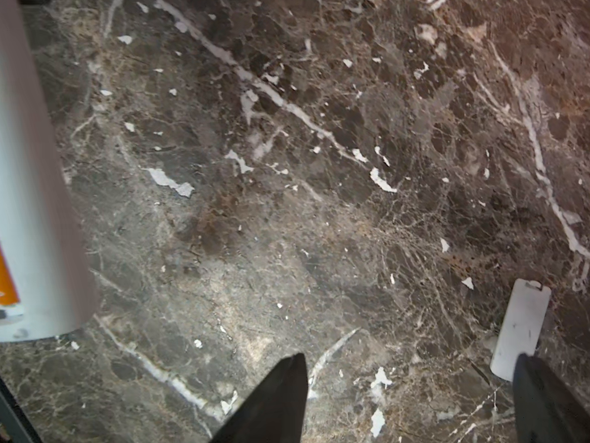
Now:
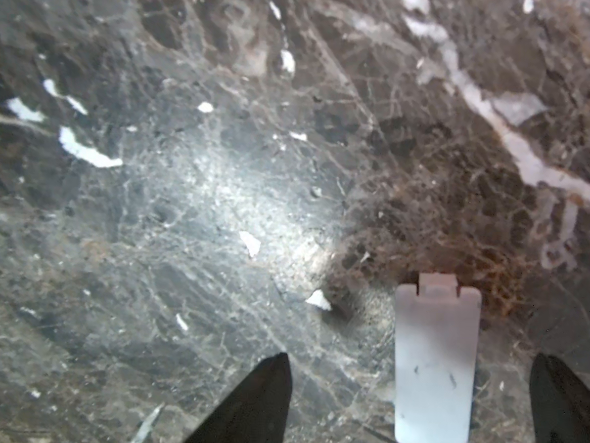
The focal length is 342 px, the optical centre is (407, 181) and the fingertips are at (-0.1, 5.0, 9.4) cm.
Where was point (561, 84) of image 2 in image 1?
[588, 213]
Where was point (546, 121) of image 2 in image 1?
[581, 226]
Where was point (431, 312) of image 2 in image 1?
[529, 294]
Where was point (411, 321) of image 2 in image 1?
[519, 297]
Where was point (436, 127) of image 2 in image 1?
[539, 216]
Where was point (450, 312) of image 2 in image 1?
[537, 296]
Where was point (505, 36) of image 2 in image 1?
[570, 190]
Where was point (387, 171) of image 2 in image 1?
[515, 229]
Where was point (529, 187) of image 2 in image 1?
[571, 251]
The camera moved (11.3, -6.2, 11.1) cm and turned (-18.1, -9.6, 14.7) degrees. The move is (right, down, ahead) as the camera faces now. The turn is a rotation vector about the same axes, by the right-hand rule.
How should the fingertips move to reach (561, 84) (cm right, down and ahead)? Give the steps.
Same point in image 1: (588, 213)
Lens distortion: small
Without the rotation = (588, 213) rotated by (18.1, 9.6, -14.7) degrees = (668, 38)
Disparity in x = 668 - 561 = 107 px
Pixels from centre = 668 - 407 = 261 px
Depth = (focal length * move right - pixels from centre * move ahead) / disparity = (342 * 11.3 - 261 * 11.1) / 107 = (3864.6 - 2897.1) / 107 = 967.5 / 107 = 9.0 cm
Right of the camera: about 4.1 cm
Down from the camera: about -2.4 cm
Offset = (right, down, depth) - fingertips = (4.1, -2.4, 9.0) - (-0.1, 5.0, 9.4) = (4.2, -7.4, -0.4) cm
Would closing now pinch that exact spot? no
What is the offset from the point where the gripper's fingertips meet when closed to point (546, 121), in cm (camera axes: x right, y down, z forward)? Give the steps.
Same point in image 1: (581, 226)
Lens distortion: small
Without the rotation = (581, 226) rotated by (18.1, 9.6, -14.7) degrees = (660, 56)
Disparity in x = 660 - 546 = 114 px
Pixels from centre = 660 - 407 = 253 px
Depth = (focal length * move right - pixels from centre * move ahead) / disparity = (342 * 11.3 - 253 * 11.1) / 114 = (3864.6 - 2808.3) / 114 = 1056.3 / 114 = 9.3 cm
Right of the camera = (x - centre x) * depth / focal length = (546 - 407) * 9.3 / 342 = 3.8 cm
Down from the camera = (y - centre y) * depth / focal length = (121 - 181) * 9.3 / 342 = -1.6 cm
Offset = (right, down, depth) - fingertips = (3.8, -1.6, 9.3) - (-0.1, 5.0, 9.4) = (3.9, -6.6, -0.1) cm
Would closing now pinch that exact spot? no
